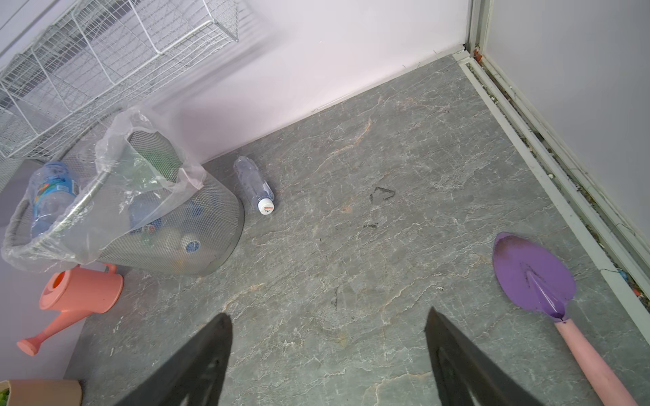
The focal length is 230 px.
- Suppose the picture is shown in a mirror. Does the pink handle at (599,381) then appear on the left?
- yes
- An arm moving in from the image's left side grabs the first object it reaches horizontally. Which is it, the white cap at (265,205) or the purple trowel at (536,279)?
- the white cap
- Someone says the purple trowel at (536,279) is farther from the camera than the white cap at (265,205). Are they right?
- no
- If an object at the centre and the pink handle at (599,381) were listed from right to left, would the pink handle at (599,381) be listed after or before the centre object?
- before
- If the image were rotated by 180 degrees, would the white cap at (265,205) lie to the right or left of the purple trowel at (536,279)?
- right
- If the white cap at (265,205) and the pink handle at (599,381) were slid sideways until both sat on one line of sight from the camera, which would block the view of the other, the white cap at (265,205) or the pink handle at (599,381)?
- the pink handle
